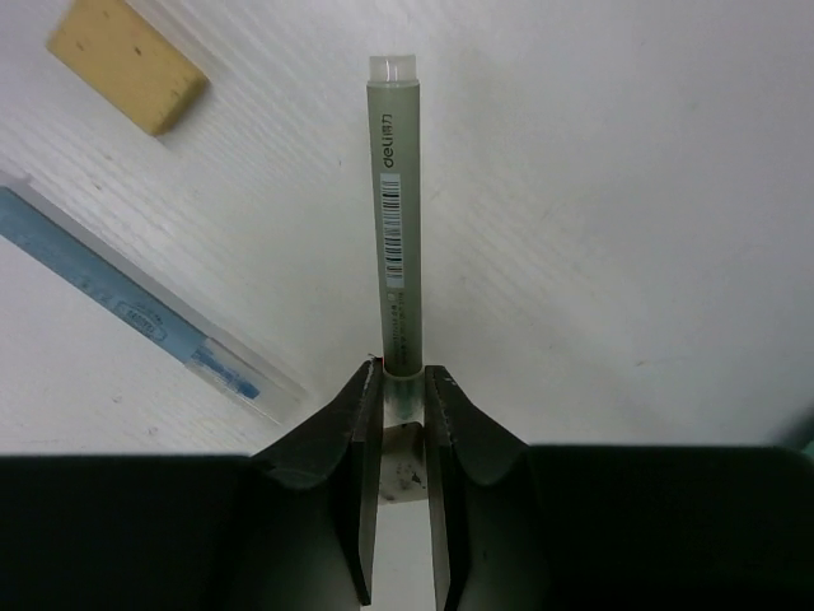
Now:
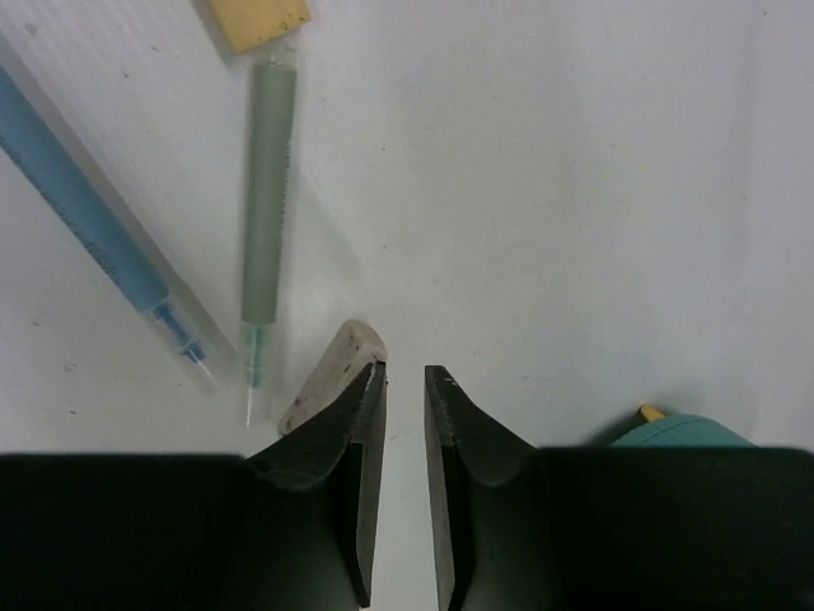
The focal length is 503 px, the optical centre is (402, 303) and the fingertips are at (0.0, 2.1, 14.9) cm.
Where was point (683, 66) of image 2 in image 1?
out of view
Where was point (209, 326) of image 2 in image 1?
[265, 367]
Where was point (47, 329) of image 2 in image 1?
[126, 402]
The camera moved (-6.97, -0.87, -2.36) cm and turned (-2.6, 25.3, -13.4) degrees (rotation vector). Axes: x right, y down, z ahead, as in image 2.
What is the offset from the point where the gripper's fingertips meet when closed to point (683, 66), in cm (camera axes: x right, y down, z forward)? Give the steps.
Same point in image 1: out of view, so can't triangulate
Depth ~ 19.0 cm
Right of the camera ~ 10.8 cm
Down from the camera ~ -9.1 cm
Offset = (right, down, depth) - fingertips = (10.8, -9.1, 19.0) - (0.0, 2.1, 14.9) = (10.8, -11.2, 4.1) cm
Between the fingers? no
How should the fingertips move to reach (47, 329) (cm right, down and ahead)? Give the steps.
Same point in image 1: (126, 402)
Lens distortion: small
Without the rotation = (126, 402) rotated by (2.6, -25.3, 13.4) degrees = (-311, 288)
Shift in x = -311 - 47 = -358 px
Pixels from centre = -311 - 402 = -713 px
Depth = (focal length * move right - pixels from centre * move ahead) / shift = (503 * (-6.97) - (-713) * (-2.36)) / (-358) = (-3505.91 - 1682.68) / (-358) = -5188.59 / (-358) = 14.5 cm
Right of the camera ~ -10.4 cm
Down from the camera ~ 0.7 cm
Offset = (right, down, depth) - fingertips = (-10.4, 0.7, 14.5) - (0.0, 2.1, 14.9) = (-10.4, -1.4, -0.4) cm
Between the fingers? no
